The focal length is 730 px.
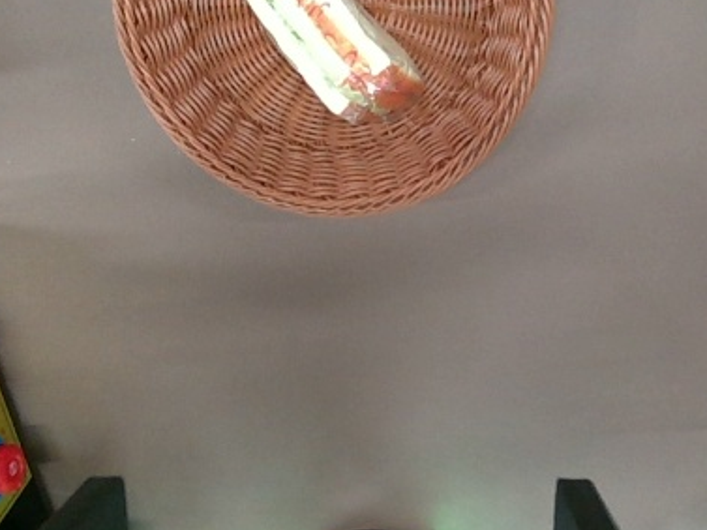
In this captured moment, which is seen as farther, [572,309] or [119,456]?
[119,456]

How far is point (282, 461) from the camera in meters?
0.703

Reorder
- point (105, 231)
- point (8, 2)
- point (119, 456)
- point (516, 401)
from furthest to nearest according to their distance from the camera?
point (119, 456)
point (516, 401)
point (105, 231)
point (8, 2)

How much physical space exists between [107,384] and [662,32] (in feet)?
1.825

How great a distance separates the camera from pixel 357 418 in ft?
2.223

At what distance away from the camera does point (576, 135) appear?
558mm

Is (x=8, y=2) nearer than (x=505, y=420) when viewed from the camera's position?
Yes

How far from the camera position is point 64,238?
0.622 metres

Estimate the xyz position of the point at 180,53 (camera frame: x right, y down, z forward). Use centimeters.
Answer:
(-12.4, -15.3, 53.1)

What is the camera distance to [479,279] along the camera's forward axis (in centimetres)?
61.3

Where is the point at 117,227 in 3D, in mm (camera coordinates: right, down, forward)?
(-195, -31, 615)

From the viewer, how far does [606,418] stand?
66.1 centimetres

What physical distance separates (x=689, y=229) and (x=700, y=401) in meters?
0.173

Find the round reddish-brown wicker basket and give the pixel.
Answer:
(201,107)

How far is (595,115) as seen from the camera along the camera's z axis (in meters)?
0.550

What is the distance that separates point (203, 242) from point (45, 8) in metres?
0.210

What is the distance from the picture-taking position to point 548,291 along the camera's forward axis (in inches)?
24.13

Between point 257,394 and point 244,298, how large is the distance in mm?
98

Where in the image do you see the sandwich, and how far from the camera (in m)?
[329, 29], 0.442 m
